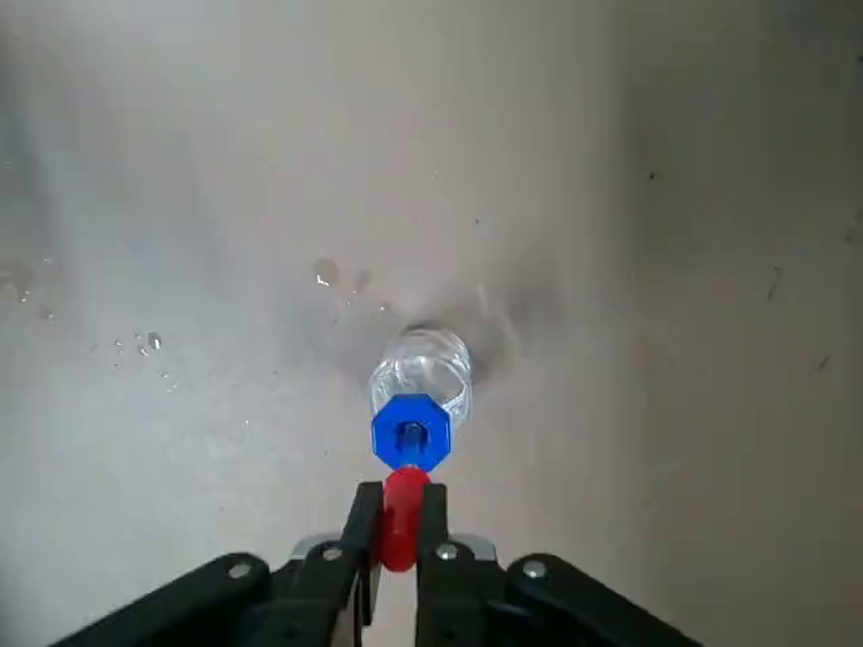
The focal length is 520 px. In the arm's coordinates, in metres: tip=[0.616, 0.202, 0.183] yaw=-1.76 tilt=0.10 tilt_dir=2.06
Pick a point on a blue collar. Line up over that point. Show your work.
Blue collar: pixel (410, 433)
Spot straight below the gripper: (409, 491)
Offset right in the image ~ -0.007 m
Offset up in the image ~ -0.006 m, ignoring height (the point only appears above the landing spot because of the viewpoint)
Image right, in the arm's axes = (cos(yaw), sin(yaw)) = (cos(-1.76), sin(-1.76)) = (-0.188, -0.982)
Image up, in the arm's axes = (-sin(yaw), cos(yaw)) = (0.982, -0.188)
Move = offset right * image right + offset up * image up = -0.007 * (-0.188, -0.982) + (-0.006) * (0.982, -0.188) = (-0.005, 0.008) m
Target = tip + move = (0.616, 0.202) + (-0.005, 0.008) = (0.611, 0.210) m
Length of the move = sqrt((-0.005)**2 + 0.008**2) = 0.009 m
Lined up already (within 0.02 m)? 0.009 < 0.02, so yes
